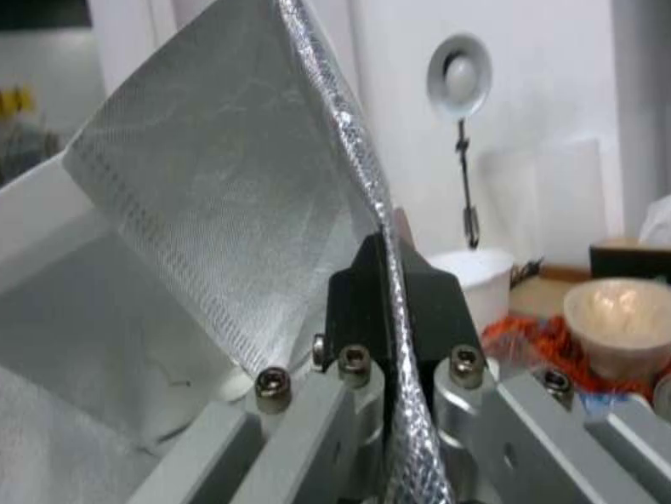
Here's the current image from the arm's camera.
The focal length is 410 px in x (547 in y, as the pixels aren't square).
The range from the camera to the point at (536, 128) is 0.941 m.
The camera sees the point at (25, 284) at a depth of 0.197 m.
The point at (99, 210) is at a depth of 0.184 m.
